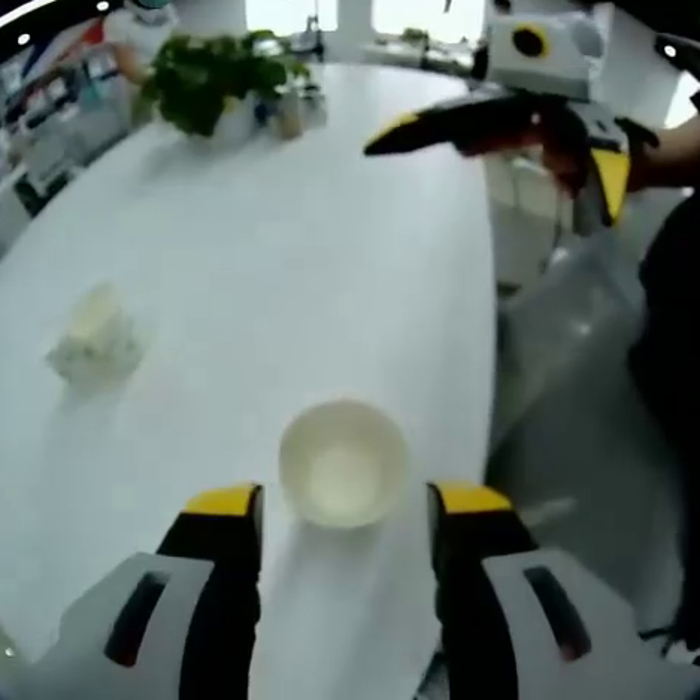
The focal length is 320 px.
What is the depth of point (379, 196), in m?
0.454
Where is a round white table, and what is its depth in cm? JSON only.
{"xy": [275, 252], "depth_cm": 39.0}
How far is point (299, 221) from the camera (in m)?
0.422
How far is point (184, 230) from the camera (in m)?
0.428
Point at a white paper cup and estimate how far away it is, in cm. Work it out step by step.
Location: (342, 461)
Edges: (279, 464), (408, 464)
Size in pixels = 408 − 279 = 129 px
True size ≈ 6.9 cm
Depth = focal length × true size ÷ size in pixels = 320 × 6.9 ÷ 129 = 17.1 cm
